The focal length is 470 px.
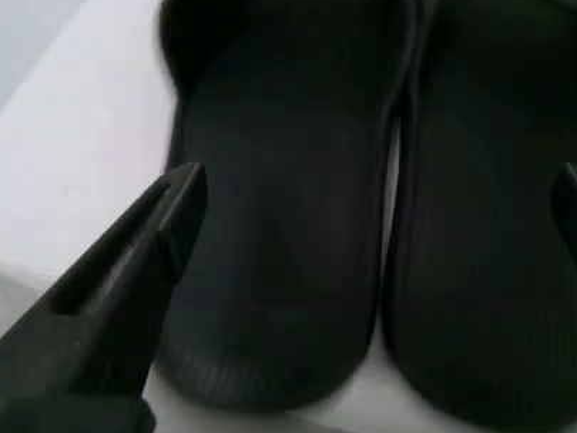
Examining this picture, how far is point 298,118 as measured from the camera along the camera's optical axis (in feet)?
0.683

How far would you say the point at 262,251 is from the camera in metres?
0.188

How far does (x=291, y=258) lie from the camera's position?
18.6 centimetres

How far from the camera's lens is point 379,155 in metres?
0.196

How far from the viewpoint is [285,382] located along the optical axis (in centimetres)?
17.0

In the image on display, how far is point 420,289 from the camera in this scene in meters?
0.175

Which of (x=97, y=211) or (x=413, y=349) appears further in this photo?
(x=97, y=211)

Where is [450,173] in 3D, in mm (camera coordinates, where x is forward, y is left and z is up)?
(189, -68, 18)

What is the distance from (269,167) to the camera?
20.2 cm

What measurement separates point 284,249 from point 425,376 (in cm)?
7.2

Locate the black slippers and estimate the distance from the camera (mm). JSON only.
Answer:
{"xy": [510, 190], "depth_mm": 182}

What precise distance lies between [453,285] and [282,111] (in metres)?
0.106

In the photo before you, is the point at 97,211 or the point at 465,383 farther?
the point at 97,211

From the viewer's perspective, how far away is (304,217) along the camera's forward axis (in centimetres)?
19.2

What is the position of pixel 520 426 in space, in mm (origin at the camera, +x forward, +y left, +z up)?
(158, -83, -75)

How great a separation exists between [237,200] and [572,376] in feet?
0.478

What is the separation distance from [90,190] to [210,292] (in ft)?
0.313
